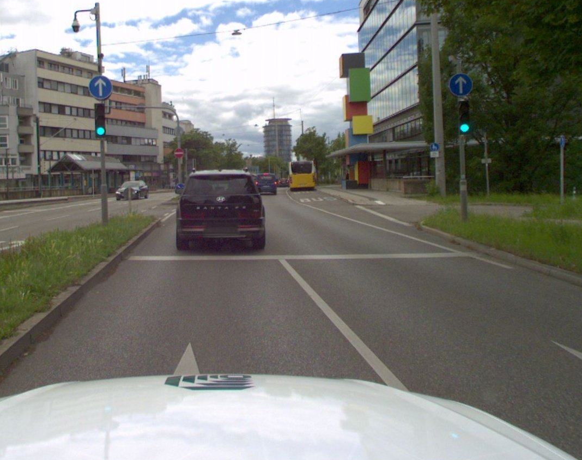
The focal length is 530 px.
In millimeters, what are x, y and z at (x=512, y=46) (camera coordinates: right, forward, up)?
(3665, 9513, 3121)

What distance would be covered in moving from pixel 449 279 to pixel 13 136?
79.5 metres

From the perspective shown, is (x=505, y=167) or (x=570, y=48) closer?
(x=570, y=48)

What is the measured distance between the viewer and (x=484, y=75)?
30.0 metres

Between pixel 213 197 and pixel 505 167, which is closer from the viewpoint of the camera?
pixel 213 197

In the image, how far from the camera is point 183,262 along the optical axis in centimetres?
948

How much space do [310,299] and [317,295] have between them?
28 centimetres

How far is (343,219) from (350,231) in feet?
13.5

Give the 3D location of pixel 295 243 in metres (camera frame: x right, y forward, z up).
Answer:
(0.00, 12.40, -0.28)

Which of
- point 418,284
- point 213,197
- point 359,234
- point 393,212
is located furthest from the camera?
point 393,212

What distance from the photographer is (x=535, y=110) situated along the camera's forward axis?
28705mm

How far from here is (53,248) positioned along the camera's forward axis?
8.04 meters

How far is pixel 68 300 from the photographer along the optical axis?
6033 mm

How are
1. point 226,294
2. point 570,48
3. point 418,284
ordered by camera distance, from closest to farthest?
point 226,294 → point 418,284 → point 570,48

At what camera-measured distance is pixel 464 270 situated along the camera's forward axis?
9041mm

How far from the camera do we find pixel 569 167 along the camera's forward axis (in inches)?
1114

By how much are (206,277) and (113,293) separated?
1.63 meters

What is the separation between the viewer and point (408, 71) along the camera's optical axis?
155ft

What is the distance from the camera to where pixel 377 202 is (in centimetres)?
2808

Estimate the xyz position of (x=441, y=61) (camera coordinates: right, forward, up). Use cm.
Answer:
(861, 3255, 996)

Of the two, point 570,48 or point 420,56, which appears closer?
point 570,48

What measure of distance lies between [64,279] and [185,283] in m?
1.70

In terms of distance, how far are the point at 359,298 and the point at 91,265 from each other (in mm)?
4036
